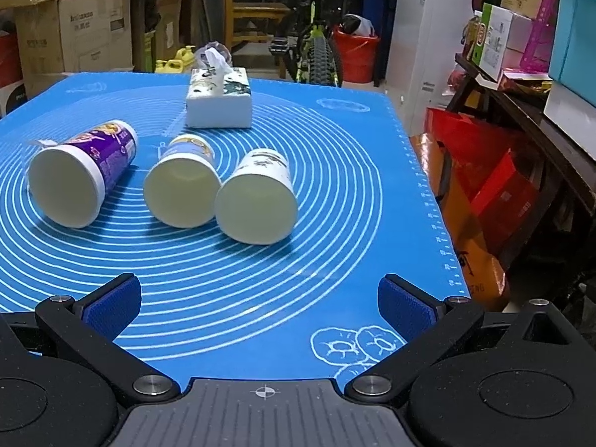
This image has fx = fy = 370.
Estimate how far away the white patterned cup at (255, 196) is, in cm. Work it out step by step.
True size ≈ 6.4 cm
Endpoints: (216, 196), (295, 196)
Size in the image = 295 - 216 = 79 px
Distance from the camera = focal length * true size / size in the image = 370 * 6.4 / 79 = 30.0 cm
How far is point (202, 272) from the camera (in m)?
0.290
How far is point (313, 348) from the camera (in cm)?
23.5
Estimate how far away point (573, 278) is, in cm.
51.4
